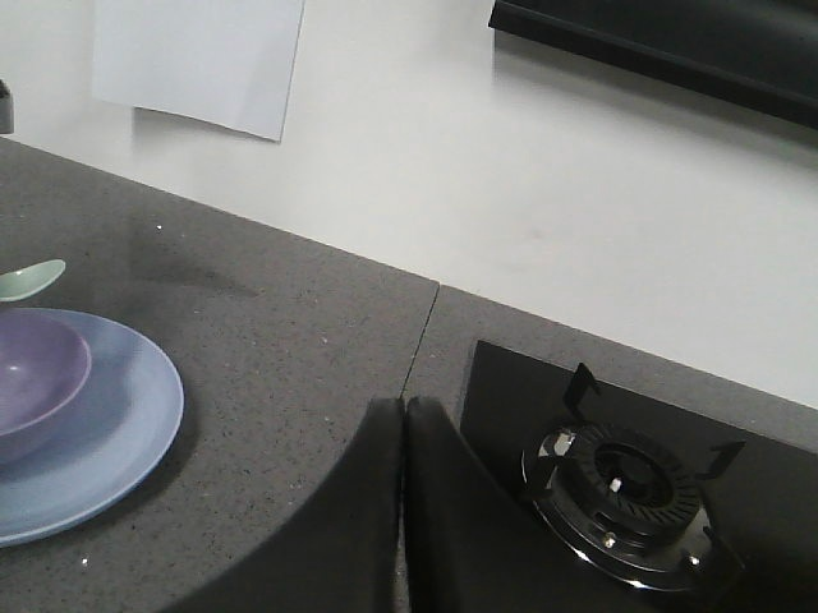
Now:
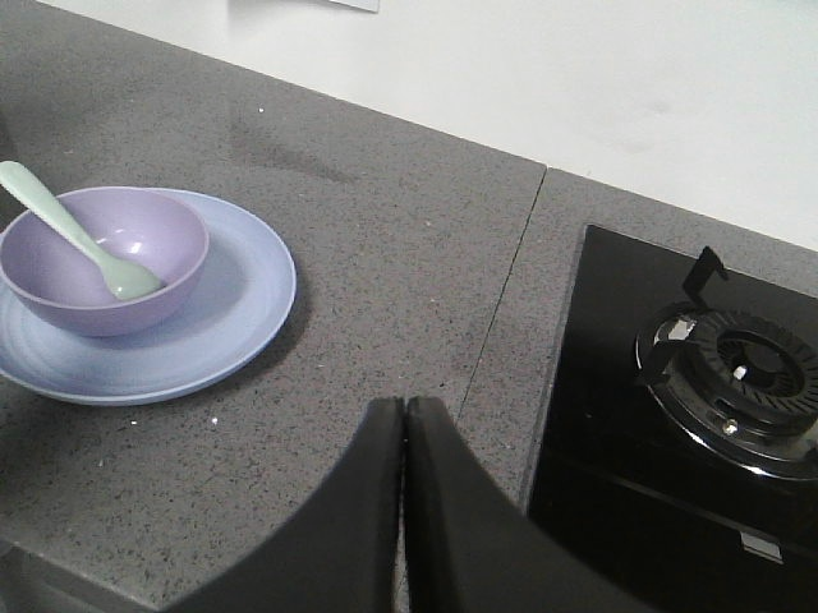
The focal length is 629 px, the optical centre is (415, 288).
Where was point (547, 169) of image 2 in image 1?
[440, 286]
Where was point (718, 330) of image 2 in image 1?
[595, 443]
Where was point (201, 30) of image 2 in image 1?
[102, 147]
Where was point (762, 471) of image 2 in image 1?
[640, 584]
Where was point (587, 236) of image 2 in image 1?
[476, 351]
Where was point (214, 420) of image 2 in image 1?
[84, 561]
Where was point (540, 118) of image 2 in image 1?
[431, 239]
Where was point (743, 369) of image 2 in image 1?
[618, 481]
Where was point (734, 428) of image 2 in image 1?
[613, 541]
